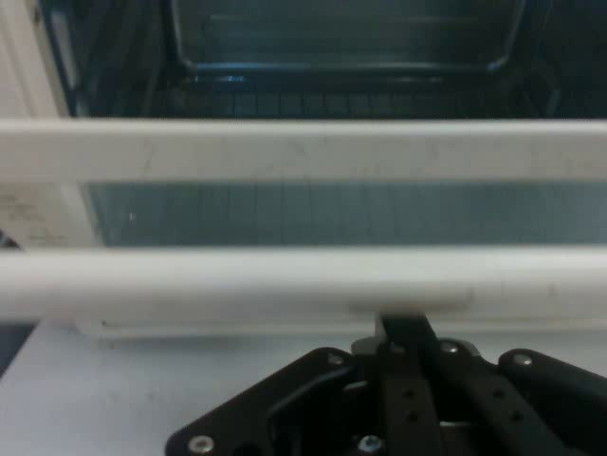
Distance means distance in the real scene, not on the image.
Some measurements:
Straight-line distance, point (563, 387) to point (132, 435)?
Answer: Around 332 mm.
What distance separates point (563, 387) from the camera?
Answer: Around 126 mm.
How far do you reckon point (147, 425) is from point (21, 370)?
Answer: Around 106 mm.
